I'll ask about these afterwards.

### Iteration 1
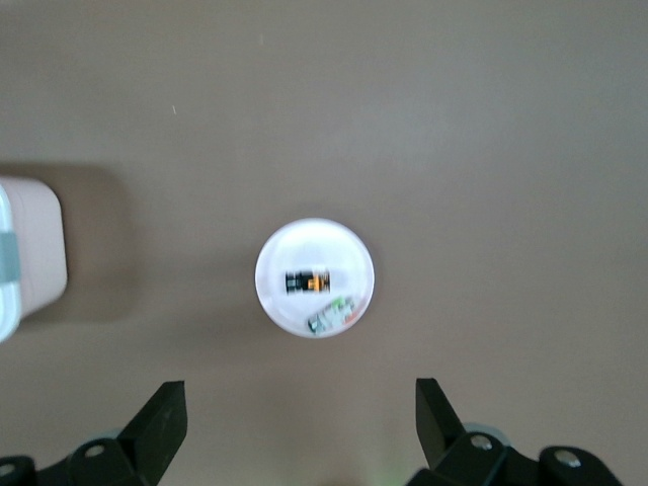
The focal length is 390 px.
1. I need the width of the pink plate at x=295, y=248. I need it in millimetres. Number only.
186

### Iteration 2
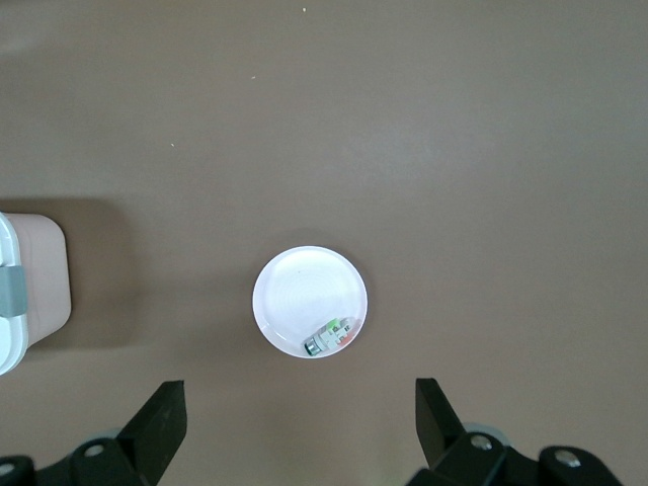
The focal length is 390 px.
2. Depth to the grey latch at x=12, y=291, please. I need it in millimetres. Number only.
500

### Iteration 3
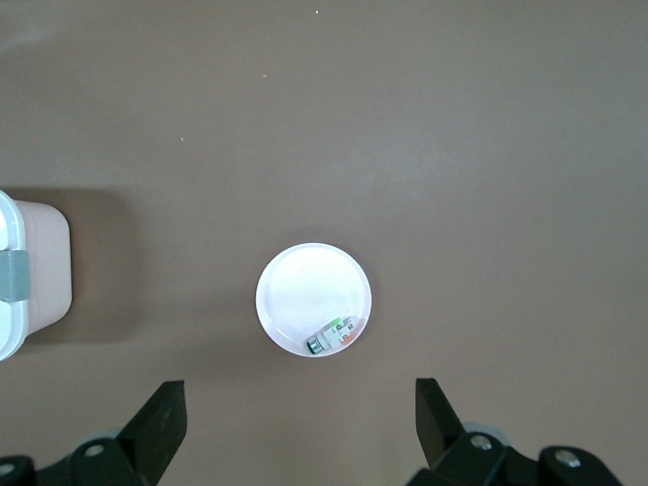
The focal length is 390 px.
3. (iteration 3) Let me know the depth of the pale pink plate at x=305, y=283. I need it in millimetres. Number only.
642
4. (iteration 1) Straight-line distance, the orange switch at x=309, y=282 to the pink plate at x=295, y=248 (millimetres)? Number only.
58
